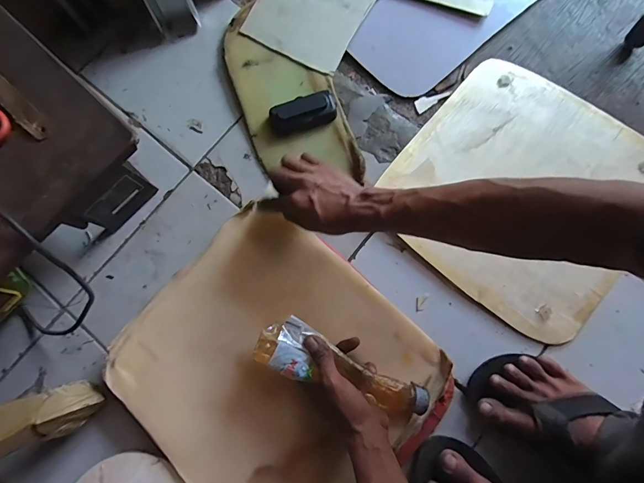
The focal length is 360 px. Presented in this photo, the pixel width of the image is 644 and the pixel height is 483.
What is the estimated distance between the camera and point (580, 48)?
60.1 centimetres

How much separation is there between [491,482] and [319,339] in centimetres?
29.4

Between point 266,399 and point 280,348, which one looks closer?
point 280,348

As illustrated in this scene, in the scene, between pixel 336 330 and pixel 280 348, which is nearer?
pixel 280 348

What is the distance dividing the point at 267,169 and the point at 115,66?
34.6 cm

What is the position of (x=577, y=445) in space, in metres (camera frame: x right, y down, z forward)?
(0.306, 0.244, 0.427)

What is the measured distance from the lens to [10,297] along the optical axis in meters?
0.400

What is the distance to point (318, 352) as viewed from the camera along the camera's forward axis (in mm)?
427

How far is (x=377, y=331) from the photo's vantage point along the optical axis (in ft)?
1.632

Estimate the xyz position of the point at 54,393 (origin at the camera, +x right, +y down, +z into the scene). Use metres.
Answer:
(-0.350, 0.198, 0.467)

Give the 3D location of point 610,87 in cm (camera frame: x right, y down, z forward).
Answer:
(47.4, -25.3, 58.7)

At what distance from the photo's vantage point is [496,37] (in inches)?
24.46

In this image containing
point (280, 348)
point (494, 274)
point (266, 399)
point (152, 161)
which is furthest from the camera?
point (152, 161)

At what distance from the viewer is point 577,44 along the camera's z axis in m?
0.603

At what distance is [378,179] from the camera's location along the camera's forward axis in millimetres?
576

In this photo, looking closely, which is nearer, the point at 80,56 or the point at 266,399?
the point at 266,399

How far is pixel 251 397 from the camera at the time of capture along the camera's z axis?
477 mm

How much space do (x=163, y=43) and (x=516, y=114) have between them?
62.6 centimetres

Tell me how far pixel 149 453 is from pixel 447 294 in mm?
472

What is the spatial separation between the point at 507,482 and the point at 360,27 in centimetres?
73.3

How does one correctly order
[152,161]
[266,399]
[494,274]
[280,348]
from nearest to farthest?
[280,348]
[266,399]
[494,274]
[152,161]

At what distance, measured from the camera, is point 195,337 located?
1.640 ft
